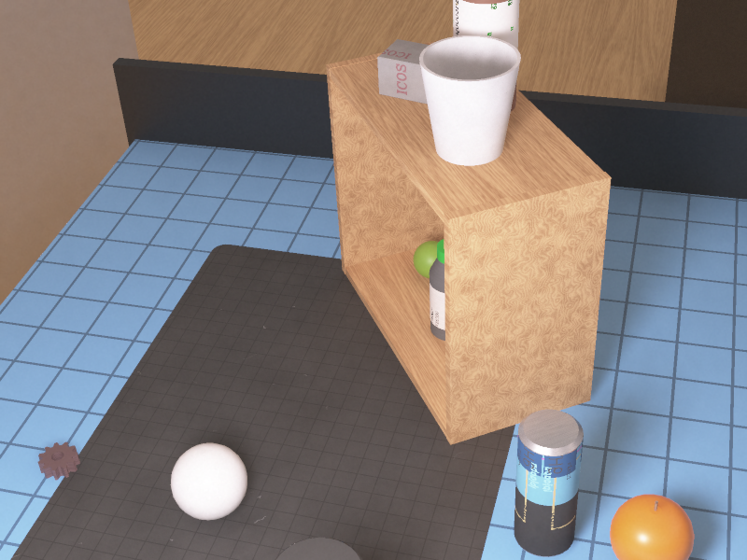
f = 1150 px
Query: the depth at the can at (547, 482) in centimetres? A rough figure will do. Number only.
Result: 94
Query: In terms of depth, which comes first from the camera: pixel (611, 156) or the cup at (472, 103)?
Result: cup at (472, 103)
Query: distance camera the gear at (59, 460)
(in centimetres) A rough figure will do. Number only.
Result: 111
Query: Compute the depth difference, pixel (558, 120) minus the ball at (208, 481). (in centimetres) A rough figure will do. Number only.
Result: 42
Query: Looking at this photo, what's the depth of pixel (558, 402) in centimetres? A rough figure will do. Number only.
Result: 114
